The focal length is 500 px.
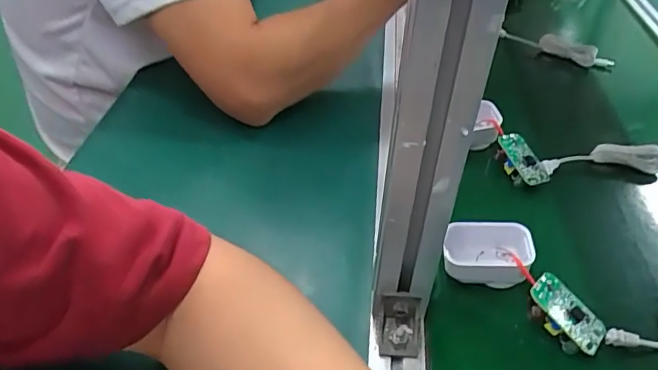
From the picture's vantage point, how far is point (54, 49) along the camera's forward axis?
651 millimetres

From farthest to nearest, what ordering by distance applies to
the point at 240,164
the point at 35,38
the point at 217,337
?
the point at 35,38 → the point at 240,164 → the point at 217,337

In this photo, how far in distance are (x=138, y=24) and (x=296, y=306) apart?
17.70 inches

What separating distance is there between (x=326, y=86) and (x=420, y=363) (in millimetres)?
359

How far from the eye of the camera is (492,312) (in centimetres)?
39.0

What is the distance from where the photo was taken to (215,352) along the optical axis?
10.71 inches

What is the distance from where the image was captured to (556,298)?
362 mm

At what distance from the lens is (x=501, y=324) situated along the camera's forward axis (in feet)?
1.260

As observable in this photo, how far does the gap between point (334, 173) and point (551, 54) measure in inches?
17.05

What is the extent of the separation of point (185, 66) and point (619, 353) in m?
0.485

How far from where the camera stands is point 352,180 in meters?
0.561

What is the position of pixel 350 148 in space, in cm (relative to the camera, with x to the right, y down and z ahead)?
(2.4, -3.9, 54.5)

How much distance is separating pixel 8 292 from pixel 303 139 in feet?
1.208

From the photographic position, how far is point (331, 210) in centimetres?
59.0

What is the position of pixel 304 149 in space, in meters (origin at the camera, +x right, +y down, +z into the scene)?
(-0.026, -0.039, 0.556)

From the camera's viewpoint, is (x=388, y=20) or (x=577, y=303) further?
(x=388, y=20)

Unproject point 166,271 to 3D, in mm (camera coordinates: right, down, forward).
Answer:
(-84, 45, 271)

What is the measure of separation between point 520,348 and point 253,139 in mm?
343

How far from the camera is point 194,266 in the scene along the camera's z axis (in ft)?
0.926

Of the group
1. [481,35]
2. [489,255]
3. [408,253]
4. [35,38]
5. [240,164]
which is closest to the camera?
[481,35]

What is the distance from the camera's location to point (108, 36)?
626 millimetres

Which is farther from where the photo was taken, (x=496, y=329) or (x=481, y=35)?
(x=496, y=329)
